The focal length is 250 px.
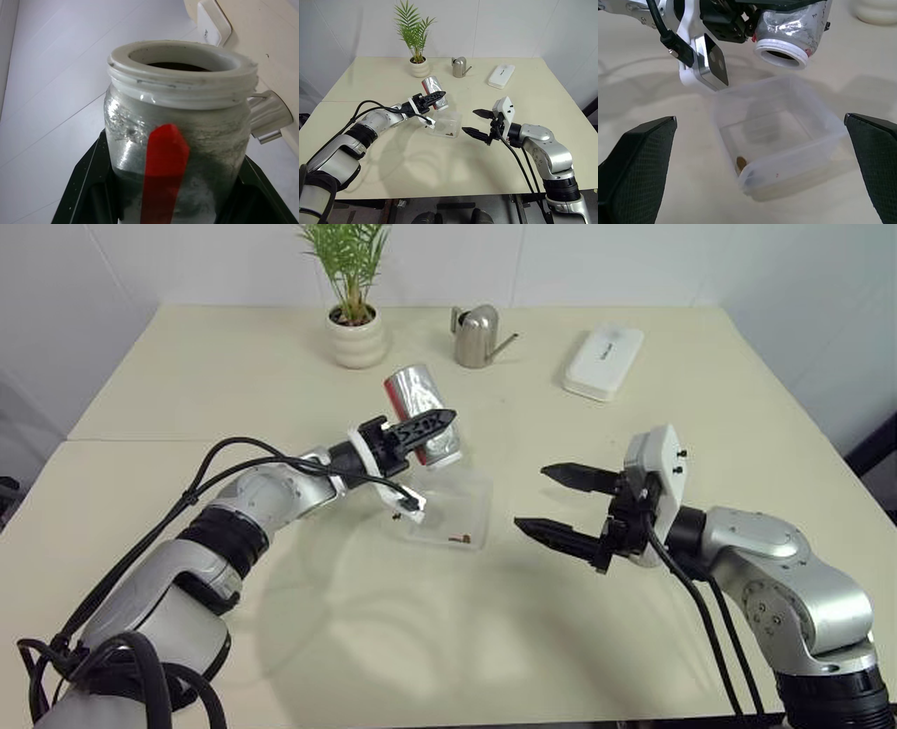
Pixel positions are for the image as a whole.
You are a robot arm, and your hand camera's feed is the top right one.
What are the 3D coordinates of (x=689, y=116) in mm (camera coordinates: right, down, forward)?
(-67, 5, 286)

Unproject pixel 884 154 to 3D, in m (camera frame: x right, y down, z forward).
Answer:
(0.042, 0.013, 0.077)

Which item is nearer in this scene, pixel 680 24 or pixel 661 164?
pixel 661 164

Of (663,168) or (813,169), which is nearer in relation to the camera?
(663,168)

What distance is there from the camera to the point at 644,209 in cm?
7.1

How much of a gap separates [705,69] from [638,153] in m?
0.125

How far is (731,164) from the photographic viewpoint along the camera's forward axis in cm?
22.6

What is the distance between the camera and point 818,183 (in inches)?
8.56

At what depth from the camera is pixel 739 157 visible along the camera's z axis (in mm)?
241

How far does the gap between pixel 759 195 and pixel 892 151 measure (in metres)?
0.154

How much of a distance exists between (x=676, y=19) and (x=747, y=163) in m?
0.148

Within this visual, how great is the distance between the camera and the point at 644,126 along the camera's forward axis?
0.279ft

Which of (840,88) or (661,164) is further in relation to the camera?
(840,88)

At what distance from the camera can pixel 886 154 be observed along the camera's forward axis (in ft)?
0.251

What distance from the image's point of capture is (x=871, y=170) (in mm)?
86

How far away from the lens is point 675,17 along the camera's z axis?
21.7cm

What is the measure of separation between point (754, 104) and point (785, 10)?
0.137 metres
